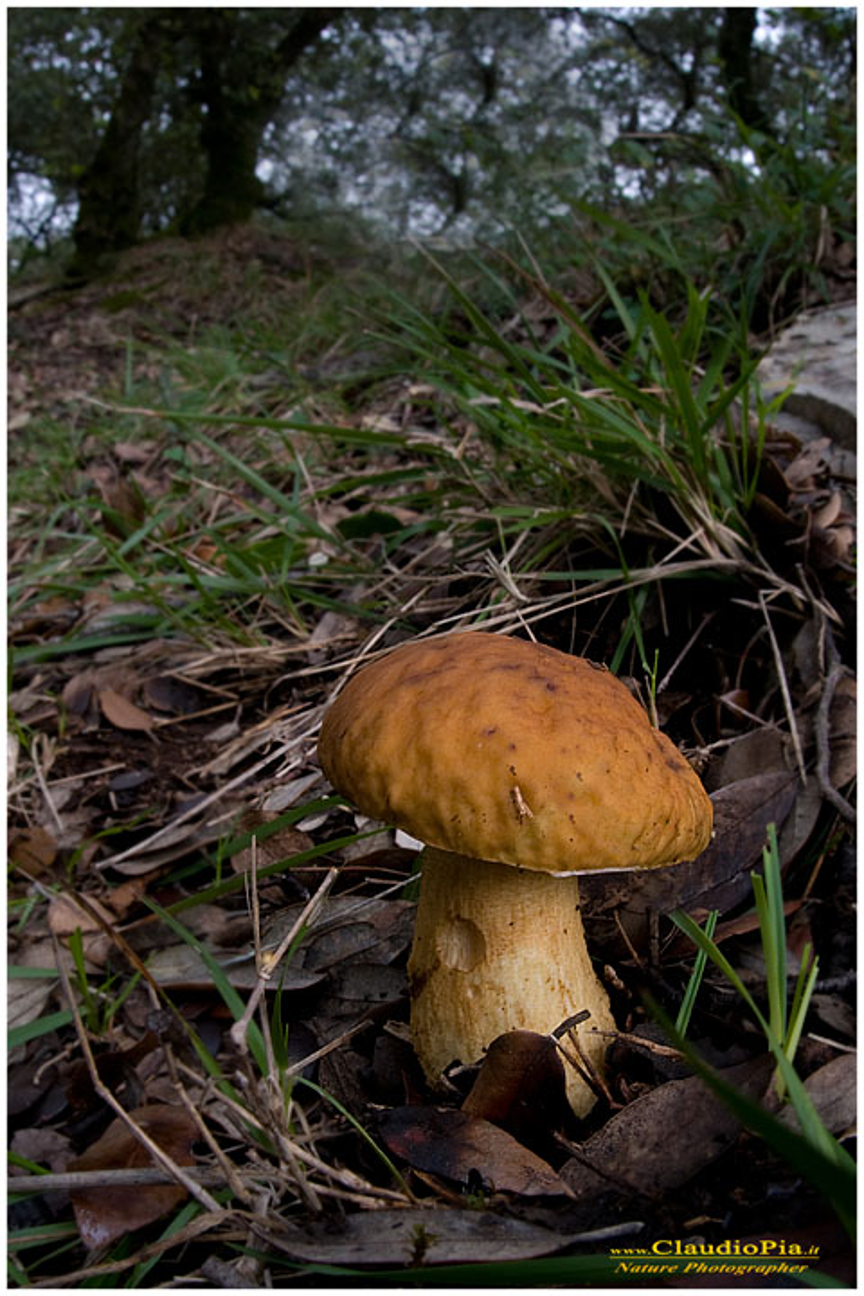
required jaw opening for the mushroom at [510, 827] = 8.5 cm
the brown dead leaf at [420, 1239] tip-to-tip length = 7.1 cm
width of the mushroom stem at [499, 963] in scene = 5.3 cm
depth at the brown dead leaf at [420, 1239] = 23.2 cm
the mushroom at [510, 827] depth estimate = 24.5 cm
